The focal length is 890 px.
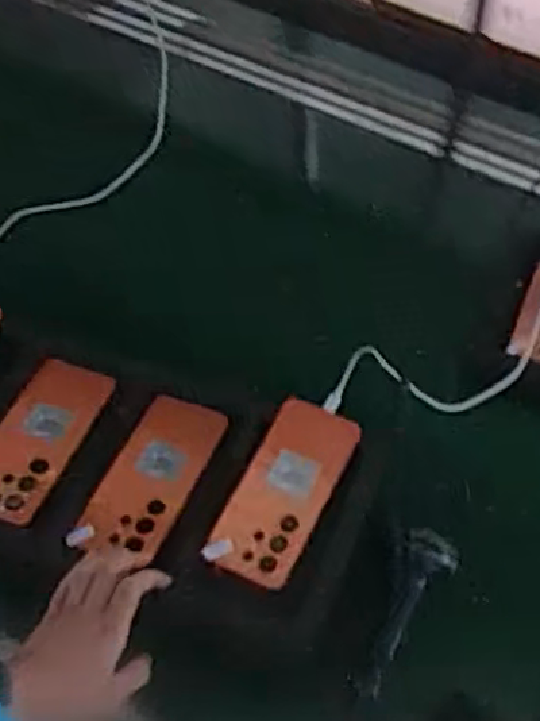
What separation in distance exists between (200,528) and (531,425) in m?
0.334

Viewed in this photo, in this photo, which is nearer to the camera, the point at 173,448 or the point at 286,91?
the point at 173,448

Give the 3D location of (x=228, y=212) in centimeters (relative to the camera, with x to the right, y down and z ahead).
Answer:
(-5.1, -19.0, 120.8)

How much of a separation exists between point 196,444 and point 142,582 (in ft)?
0.513

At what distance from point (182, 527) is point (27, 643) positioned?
16.1 centimetres

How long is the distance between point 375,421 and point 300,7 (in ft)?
1.128

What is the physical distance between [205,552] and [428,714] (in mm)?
235

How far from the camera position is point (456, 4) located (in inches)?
21.72

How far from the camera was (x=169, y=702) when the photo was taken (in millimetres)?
723

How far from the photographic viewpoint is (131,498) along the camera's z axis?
0.796m

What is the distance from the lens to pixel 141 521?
780 millimetres

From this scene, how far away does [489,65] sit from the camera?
0.576 meters

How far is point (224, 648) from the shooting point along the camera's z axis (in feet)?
2.405

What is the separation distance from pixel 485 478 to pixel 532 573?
95mm

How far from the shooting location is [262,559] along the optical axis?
0.751m

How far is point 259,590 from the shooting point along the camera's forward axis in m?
0.740

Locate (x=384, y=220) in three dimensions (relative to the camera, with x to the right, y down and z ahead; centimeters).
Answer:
(15.5, -18.4, 120.5)

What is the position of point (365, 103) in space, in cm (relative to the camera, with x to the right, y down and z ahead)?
(13.3, -34.7, 124.6)

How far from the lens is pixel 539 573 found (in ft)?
2.493
